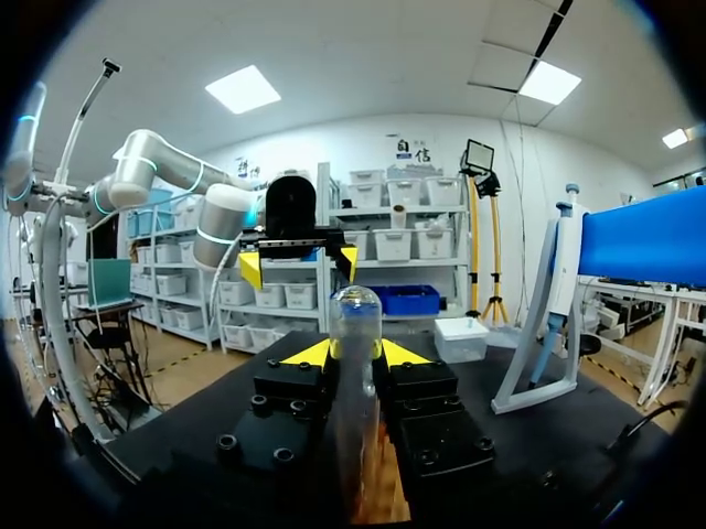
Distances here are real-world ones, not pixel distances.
[request] I'm wondering how far the spot at (182, 228) is from the spot at (348, 171). No need to be exact.
[reply] Estimated: 7 feet.
[request] Checking: how far is the spot at (182, 228) from my camera right now? No need to be exact.
[reply] Estimated at 7 feet.
[request] Distance of the spot at (382, 262) from the lens? No need to be exact.
[reply] The camera is 6 feet from the spot at (382, 262).
[request] Ranking the spot at (222, 103) and the spot at (519, 386) by distance from the camera, which comes out farther?
[reply] The spot at (222, 103) is the farther one.
[request] Taking depth into account, what's the distance between the spot at (250, 326) and the spot at (328, 262)? No need to be exact.
[reply] About 3 feet, straight-line.
